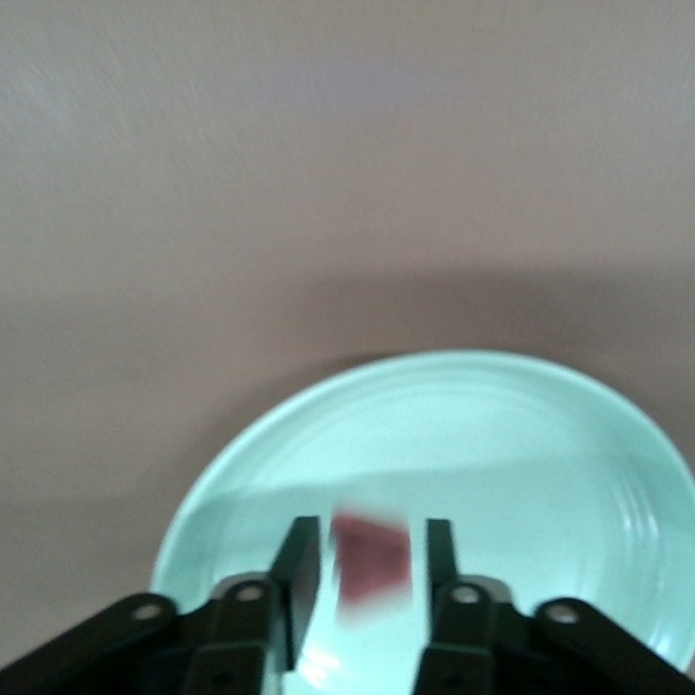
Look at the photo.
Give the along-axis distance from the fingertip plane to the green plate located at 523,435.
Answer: 4.1 centimeters
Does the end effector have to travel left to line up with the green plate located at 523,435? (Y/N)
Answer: N
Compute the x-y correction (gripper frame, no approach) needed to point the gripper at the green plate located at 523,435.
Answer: 5.1 centimeters to the right, 2.4 centimeters up
